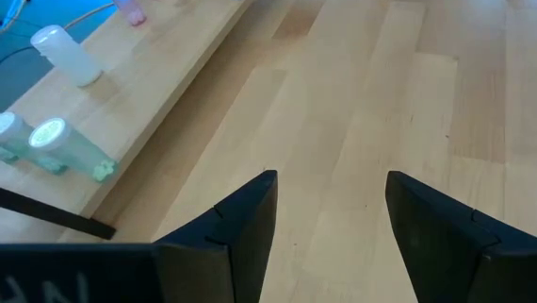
<question>Do you know how wide the white bottle at pixel x=53, y=42 is? Give it in inches. Just the number.</question>
<answer>1.3</answer>
<question>Which is closer to the camera if you compare the white bottle at pixel x=53, y=42 and the small pale bottle at pixel x=55, y=139?</question>
<answer>small pale bottle</answer>
<question>How far from the white bottle at pixel x=53, y=42 is the small pale bottle at pixel x=55, y=139? Give it in inches. Just the number.</question>
<answer>6.2</answer>
